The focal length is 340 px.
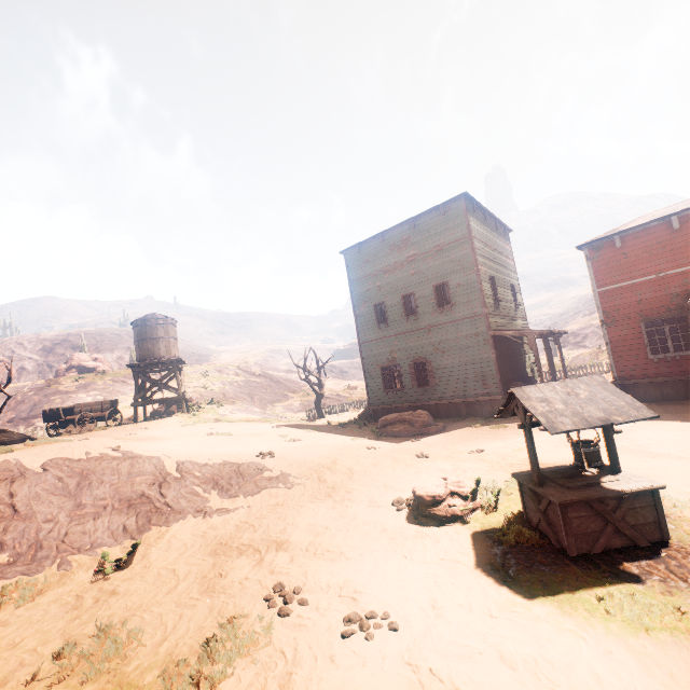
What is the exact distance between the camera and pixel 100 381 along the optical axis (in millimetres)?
32594

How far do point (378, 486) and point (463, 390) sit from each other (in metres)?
10.1

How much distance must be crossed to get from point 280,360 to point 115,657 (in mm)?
64676

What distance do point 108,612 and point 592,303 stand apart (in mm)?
79868

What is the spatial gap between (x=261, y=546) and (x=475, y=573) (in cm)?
403

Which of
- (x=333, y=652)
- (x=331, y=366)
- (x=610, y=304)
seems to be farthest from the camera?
(x=331, y=366)

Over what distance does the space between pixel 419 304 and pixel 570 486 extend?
1465 cm

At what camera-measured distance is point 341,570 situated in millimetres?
5430

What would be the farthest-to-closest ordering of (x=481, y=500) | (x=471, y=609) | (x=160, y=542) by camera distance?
(x=160, y=542)
(x=481, y=500)
(x=471, y=609)

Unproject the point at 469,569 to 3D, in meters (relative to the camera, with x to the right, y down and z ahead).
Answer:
(1.79, 3.23, 4.96)

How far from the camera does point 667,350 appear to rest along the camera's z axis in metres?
18.8

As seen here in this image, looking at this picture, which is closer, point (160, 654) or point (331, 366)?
point (160, 654)

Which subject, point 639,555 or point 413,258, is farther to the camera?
point 413,258

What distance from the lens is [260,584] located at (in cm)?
542

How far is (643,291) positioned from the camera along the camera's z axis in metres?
14.0

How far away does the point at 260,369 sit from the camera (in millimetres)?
52125

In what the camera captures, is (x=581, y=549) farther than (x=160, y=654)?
Yes

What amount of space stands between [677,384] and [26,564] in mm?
20551

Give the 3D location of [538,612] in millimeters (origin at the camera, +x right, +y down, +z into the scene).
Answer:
(2188, 3029, 3900)

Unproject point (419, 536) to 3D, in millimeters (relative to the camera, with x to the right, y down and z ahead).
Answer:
(1329, 3393, 6117)

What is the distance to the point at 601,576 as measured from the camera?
436 cm

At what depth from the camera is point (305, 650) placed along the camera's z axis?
3922mm

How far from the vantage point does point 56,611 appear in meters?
5.60
